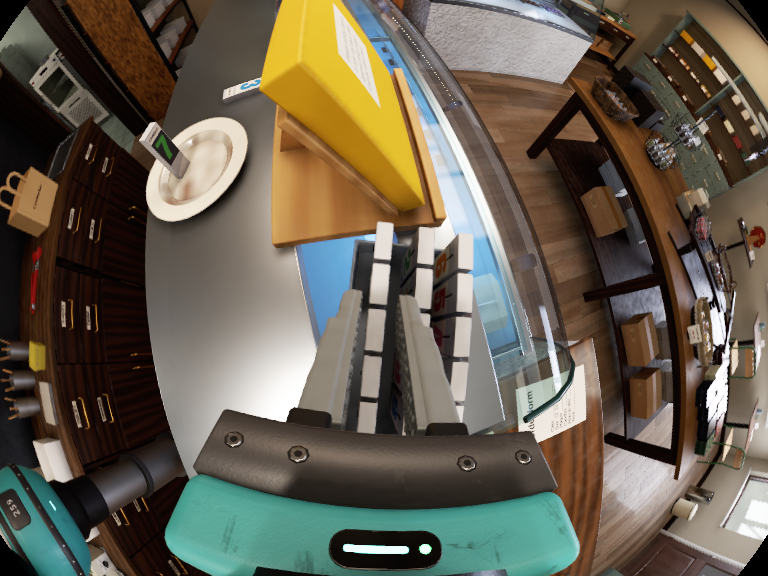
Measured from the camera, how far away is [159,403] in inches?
39.94

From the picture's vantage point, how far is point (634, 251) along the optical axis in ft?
4.760

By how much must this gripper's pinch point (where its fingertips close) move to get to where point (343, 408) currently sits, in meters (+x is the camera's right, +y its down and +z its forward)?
(-0.009, 0.026, -0.090)

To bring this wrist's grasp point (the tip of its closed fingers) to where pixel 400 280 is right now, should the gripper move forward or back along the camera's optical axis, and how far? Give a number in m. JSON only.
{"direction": "forward", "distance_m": 0.107}

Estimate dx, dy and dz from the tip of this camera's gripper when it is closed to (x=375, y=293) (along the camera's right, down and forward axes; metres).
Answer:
(-0.003, -0.007, 0.014)

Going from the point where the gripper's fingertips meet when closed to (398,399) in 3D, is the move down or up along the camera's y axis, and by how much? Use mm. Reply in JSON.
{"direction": "down", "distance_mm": 75}

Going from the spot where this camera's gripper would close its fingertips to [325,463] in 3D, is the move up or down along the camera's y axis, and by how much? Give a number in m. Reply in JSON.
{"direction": "down", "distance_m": 0.026}

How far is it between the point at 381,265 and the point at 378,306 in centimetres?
2.9

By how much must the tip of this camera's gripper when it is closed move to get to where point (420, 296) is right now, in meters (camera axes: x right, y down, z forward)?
(0.027, -0.005, 0.016)

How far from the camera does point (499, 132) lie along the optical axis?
1779 millimetres

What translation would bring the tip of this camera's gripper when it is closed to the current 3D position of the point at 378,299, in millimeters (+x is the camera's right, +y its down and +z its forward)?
(-1, -3, 14)

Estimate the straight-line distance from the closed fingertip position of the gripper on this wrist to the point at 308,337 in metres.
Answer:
0.132

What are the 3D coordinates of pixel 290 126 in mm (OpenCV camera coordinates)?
(-52, -89, 128)

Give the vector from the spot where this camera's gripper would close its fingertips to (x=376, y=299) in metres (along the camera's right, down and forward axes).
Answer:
(-0.002, -0.003, 0.014)

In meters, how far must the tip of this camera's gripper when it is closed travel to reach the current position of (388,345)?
0.113

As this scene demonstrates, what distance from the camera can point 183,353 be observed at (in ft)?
0.832

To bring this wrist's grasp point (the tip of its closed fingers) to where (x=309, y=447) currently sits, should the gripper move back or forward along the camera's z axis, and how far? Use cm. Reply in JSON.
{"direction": "back", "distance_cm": 11.7}

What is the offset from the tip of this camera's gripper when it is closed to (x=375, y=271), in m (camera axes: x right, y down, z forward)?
(-0.003, -0.022, 0.017)
